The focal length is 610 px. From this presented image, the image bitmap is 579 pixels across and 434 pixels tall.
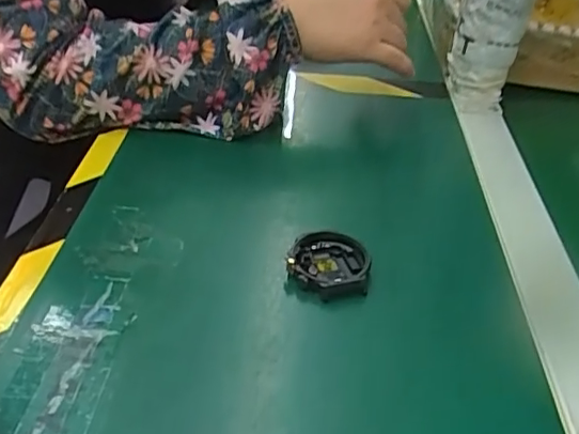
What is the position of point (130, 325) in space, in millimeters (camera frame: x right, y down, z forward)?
(-87, 59, 335)

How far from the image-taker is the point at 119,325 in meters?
0.334

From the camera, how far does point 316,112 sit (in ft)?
1.848

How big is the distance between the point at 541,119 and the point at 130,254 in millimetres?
473

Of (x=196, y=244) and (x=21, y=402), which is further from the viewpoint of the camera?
(x=196, y=244)

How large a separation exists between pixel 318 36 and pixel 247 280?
243 millimetres

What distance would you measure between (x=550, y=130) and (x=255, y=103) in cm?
34.6

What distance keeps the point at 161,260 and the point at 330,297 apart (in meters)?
0.109

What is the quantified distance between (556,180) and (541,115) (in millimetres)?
96

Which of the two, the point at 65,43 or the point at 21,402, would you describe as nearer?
the point at 21,402

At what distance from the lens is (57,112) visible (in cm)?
50.2

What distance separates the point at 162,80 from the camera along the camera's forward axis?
0.499 meters

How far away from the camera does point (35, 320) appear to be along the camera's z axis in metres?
0.336

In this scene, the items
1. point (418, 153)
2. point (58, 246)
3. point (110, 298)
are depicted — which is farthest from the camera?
point (418, 153)

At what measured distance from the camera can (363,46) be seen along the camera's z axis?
541 mm

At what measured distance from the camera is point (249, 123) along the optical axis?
50.1cm

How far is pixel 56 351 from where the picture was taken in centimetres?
31.7

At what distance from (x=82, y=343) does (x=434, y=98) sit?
41.1cm

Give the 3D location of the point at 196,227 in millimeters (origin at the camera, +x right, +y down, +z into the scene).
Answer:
(-63, 7, 412)

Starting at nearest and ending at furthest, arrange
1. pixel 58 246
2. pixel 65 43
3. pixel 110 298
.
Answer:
1. pixel 110 298
2. pixel 58 246
3. pixel 65 43

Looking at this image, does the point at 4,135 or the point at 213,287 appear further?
the point at 4,135

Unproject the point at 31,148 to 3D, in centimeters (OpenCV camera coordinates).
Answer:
(-26.7, -7.1, 63.4)

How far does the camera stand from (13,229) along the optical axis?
0.664 m
